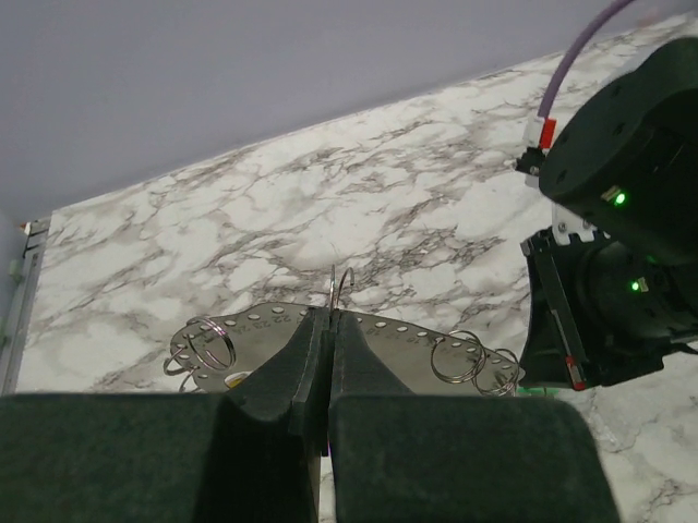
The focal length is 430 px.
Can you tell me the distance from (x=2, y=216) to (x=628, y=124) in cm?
76.8

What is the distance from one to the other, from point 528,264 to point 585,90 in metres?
0.498

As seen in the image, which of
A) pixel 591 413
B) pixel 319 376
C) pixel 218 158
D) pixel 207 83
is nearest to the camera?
pixel 319 376

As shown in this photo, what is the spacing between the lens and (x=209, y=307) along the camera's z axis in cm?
47.5

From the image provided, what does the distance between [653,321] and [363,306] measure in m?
0.275

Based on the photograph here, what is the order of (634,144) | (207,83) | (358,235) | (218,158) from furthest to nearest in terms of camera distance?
1. (218,158)
2. (207,83)
3. (358,235)
4. (634,144)

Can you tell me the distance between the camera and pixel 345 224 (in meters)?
0.527

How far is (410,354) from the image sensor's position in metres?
0.167

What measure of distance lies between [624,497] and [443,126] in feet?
1.626

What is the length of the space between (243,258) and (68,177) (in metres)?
0.327

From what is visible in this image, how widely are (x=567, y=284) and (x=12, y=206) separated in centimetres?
73.6

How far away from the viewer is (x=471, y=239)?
485 mm

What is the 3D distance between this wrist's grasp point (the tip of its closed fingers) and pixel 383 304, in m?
0.301

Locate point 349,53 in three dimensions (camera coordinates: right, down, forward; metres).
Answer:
(-0.005, -0.311, 0.621)

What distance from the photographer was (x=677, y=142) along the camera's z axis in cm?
14.4

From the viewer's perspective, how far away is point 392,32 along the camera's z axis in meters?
0.618

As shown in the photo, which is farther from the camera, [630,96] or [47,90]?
[47,90]

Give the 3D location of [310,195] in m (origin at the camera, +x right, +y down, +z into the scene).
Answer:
(-0.056, -0.095, 0.570)

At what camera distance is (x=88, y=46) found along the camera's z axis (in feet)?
1.679

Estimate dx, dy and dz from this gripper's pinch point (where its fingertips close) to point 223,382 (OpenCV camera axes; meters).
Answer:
(-0.044, 0.026, 0.016)

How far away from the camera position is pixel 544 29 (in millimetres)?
691

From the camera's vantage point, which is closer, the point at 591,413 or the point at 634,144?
the point at 634,144

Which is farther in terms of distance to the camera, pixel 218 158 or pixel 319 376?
pixel 218 158

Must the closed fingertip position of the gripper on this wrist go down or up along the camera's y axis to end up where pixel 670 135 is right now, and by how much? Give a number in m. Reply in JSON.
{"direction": "up", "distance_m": 0.063}

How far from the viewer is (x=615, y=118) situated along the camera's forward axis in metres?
0.158

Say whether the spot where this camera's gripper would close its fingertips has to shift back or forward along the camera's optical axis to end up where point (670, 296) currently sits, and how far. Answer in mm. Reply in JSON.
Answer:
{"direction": "forward", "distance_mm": 49}

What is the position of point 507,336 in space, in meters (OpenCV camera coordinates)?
(0.147, 0.066, 0.405)
